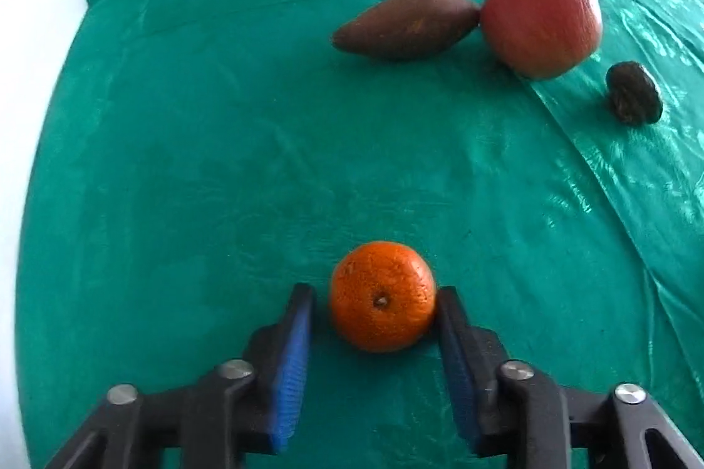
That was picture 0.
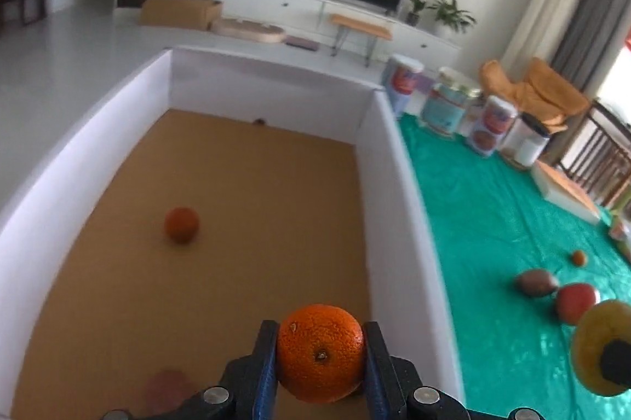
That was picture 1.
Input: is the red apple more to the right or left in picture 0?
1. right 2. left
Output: 1. right
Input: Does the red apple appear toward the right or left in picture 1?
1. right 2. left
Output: 1. right
